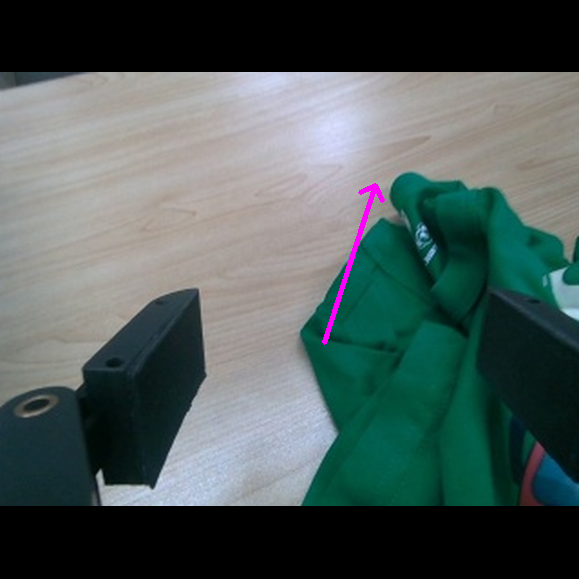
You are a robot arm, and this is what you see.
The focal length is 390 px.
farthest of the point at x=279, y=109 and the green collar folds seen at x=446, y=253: point at x=279, y=109
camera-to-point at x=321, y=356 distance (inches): 7
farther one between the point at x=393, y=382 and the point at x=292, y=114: point at x=292, y=114
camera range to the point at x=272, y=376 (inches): 7
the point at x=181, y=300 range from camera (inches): 3
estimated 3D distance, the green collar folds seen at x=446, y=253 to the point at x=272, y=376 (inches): 4
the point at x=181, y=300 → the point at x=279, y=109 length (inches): 10
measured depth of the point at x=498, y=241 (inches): 6
